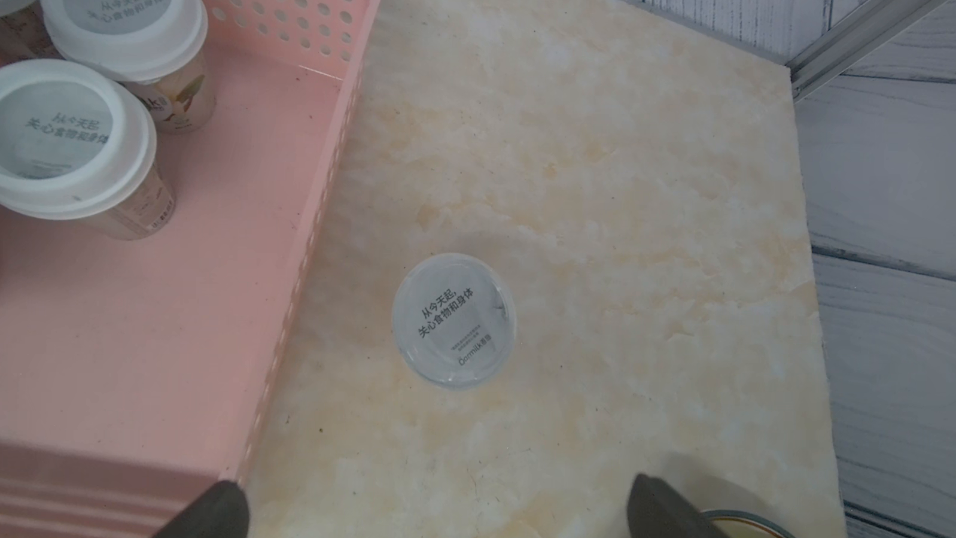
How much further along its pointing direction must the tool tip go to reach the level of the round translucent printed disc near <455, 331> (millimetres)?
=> 115
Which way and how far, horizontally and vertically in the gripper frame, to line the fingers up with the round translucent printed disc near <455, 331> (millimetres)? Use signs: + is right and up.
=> [6, -45]
